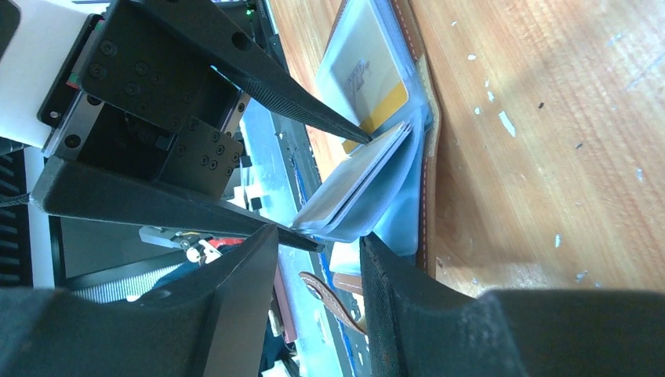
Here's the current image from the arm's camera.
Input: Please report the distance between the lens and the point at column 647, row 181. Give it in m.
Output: 0.074m.
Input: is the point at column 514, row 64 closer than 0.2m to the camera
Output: Yes.
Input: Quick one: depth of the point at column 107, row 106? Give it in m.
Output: 0.153m.
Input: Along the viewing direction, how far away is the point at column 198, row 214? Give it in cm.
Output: 15.7cm.
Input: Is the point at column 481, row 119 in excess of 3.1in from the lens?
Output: Yes.
